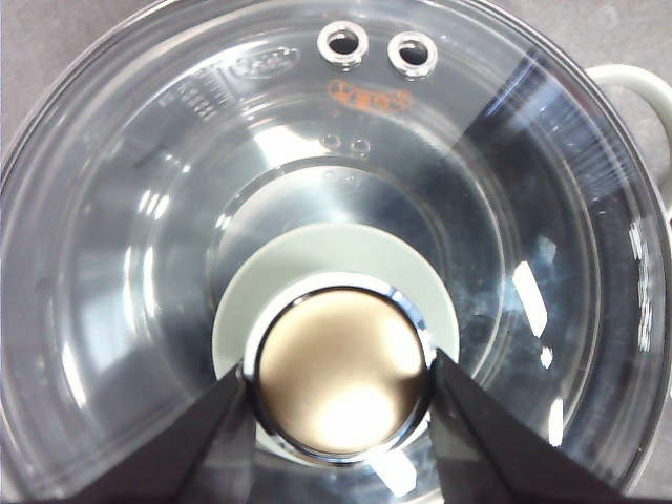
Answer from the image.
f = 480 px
[INFO] greater camera distance (the spot at pixel (58, 250), the spot at pixel (276, 488)): the spot at pixel (58, 250)
[INFO] range to the spot at pixel (326, 70): 7 in
[INFO] real distance the spot at pixel (456, 173) to the spot at pixel (276, 488): 7 in
[INFO] range to the spot at pixel (495, 447): 3 in
[INFO] depth offset the spot at pixel (456, 173) relative to the spot at pixel (57, 186): 2 in
